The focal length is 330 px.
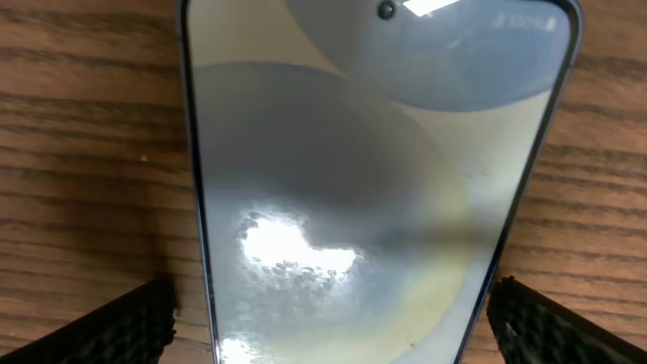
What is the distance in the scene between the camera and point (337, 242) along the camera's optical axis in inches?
3.42

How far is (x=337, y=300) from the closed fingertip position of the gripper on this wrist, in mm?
5

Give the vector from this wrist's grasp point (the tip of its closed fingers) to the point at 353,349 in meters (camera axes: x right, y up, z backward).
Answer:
(0.010, -0.019, -0.009)

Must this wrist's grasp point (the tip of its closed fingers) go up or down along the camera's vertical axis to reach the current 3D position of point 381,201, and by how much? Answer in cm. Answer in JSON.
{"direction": "up", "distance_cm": 2.9}

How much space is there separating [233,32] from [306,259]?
58 millimetres

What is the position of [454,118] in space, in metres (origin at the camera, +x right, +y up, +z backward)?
(0.029, 0.014, -0.074)

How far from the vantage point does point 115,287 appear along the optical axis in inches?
3.72

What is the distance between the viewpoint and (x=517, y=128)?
76 millimetres

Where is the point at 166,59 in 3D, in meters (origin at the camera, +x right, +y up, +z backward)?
(-0.033, 0.026, -0.069)

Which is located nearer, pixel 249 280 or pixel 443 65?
pixel 443 65

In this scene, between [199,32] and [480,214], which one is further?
[480,214]

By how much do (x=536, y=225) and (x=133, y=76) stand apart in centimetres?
10.8

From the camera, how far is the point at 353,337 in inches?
4.01

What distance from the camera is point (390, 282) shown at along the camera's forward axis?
93mm

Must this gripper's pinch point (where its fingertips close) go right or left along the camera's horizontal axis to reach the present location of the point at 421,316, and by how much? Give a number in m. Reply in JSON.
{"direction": "right", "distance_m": 0.030}

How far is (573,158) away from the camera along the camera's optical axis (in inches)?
3.24

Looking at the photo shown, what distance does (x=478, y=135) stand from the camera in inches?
2.98

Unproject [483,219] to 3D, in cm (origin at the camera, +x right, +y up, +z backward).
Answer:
(4.2, -1.0, -8.6)

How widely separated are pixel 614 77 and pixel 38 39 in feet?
0.409

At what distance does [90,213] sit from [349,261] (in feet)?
0.225

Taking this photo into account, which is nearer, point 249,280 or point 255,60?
point 255,60

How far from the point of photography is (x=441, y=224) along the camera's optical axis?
0.086 metres

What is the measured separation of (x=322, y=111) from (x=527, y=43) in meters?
0.045

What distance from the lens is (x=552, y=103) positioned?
0.246 ft

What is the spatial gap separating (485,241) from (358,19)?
2.60 inches
